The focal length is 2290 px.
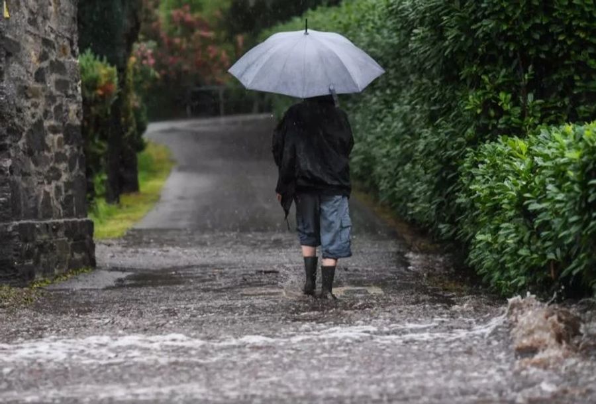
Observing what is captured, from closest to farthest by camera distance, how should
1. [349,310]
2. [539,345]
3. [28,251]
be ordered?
[539,345] → [349,310] → [28,251]

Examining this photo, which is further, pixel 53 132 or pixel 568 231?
pixel 53 132

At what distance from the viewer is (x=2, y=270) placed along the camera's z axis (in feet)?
66.2

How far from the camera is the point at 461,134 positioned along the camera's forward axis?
21094 millimetres

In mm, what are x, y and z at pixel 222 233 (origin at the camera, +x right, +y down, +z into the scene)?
(-1095, 453, 33281)

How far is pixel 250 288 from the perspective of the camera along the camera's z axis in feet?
66.8

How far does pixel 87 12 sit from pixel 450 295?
20.4 m

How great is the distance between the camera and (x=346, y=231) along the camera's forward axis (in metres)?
18.5

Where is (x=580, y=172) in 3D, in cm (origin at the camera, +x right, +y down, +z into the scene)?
(161, -17, 1305)

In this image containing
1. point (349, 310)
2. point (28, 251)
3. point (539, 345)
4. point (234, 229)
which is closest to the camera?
point (539, 345)

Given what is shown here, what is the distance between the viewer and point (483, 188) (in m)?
17.8

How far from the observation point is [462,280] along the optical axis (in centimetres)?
2144

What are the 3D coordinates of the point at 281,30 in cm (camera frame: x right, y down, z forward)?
(-45, -478, 6372)

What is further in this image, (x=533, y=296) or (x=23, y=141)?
(x=23, y=141)

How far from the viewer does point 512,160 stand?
1720cm

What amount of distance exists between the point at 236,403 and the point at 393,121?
20634 mm

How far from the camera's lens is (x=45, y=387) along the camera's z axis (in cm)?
1176

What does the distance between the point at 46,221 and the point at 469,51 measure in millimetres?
4528

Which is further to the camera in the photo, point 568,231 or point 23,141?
point 23,141

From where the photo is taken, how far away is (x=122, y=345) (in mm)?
13812

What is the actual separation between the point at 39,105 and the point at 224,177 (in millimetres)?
30091

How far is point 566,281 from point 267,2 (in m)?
50.7

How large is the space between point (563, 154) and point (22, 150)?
7815 mm
